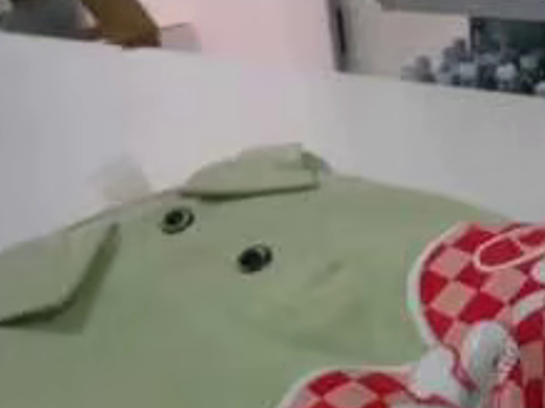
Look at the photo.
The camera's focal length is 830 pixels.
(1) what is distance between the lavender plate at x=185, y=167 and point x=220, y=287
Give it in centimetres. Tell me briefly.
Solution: The camera can't see the lavender plate from here.
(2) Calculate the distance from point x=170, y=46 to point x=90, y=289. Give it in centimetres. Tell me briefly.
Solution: The distance is about 277.0 cm.
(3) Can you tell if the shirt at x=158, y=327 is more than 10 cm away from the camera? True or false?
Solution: True.
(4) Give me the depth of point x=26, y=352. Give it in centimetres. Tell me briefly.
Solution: It's 32.9 cm away.
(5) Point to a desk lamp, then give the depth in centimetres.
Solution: I can't spot any desk lamp.
